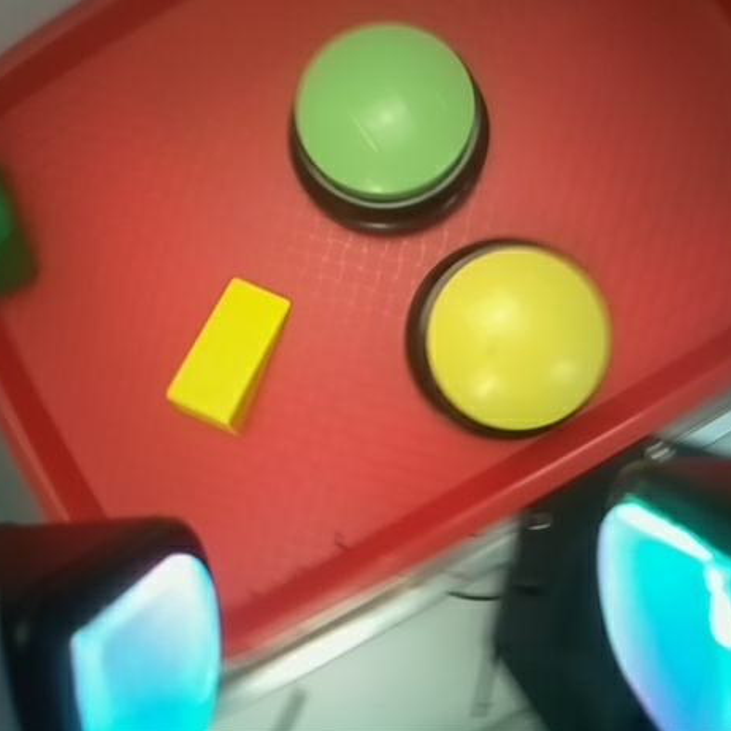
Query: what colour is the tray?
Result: the tray is red.
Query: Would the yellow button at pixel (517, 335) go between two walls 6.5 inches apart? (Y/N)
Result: Y
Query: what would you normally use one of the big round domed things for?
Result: pressing it, like a buzzer
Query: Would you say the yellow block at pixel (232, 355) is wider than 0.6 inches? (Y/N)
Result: Y
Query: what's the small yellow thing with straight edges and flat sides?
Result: it's a yellow block.
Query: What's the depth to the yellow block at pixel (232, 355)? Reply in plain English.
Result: From the lens, the yellow block at pixel (232, 355) is about 9 inches away.
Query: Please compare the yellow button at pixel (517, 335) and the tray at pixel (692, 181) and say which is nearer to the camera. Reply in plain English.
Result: Of the tray at pixel (692, 181) and the yellow button at pixel (517, 335), the one nearer the lens is the yellow button.
